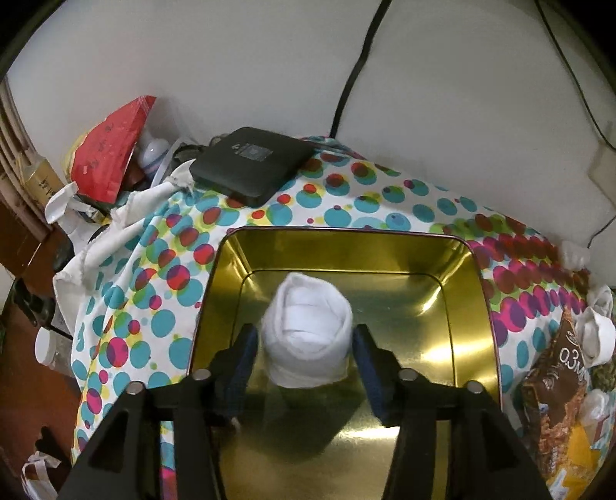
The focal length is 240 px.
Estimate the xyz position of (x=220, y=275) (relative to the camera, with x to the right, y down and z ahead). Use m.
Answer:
(-0.047, 0.005, 0.128)

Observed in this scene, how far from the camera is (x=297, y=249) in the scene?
14.8 centimetres

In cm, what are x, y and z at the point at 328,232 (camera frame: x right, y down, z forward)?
(1.4, -1.9, 13.2)

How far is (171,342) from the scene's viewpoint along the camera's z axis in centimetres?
15.4

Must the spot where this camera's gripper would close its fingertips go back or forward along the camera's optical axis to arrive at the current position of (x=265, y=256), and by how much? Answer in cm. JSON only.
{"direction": "forward", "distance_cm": 2.6}

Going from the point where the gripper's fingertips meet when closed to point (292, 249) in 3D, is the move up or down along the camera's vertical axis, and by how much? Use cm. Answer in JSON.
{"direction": "up", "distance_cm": 4.5}

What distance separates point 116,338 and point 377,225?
0.257 meters

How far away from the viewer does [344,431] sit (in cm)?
11.8

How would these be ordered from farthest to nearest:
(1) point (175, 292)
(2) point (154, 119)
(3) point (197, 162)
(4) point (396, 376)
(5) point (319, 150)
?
1. (2) point (154, 119)
2. (5) point (319, 150)
3. (3) point (197, 162)
4. (1) point (175, 292)
5. (4) point (396, 376)

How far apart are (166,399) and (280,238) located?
10.6 centimetres

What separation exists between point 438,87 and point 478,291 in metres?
0.184

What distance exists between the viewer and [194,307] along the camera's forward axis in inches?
6.60

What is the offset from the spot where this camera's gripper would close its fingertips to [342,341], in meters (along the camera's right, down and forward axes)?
(0.018, 0.001, -0.025)

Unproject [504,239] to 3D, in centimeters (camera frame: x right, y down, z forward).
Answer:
(21.8, -2.9, 18.7)

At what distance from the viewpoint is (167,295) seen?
17.3cm

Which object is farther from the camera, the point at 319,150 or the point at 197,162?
the point at 319,150

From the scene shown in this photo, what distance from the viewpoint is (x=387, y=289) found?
0.162 meters

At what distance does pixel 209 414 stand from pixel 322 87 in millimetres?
275

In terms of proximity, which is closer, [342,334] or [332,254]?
[342,334]

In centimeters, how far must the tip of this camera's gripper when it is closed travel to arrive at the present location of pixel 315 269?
5.2

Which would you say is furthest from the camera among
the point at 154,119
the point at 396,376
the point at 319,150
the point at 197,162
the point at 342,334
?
the point at 154,119

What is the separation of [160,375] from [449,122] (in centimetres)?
33.7

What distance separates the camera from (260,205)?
0.213 m

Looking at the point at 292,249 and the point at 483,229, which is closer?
the point at 292,249

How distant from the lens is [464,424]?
0.048 meters

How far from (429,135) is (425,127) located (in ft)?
0.034

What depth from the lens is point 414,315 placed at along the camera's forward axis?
15.2cm
